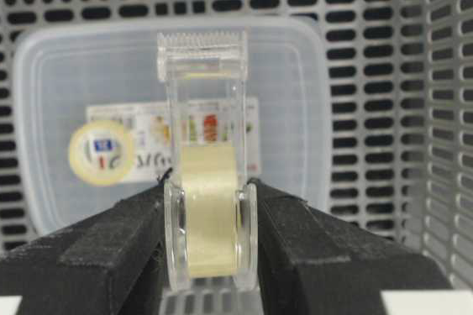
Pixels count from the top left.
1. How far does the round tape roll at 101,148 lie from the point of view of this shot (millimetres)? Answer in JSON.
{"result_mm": 357}
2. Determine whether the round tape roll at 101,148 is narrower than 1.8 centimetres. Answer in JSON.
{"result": false}
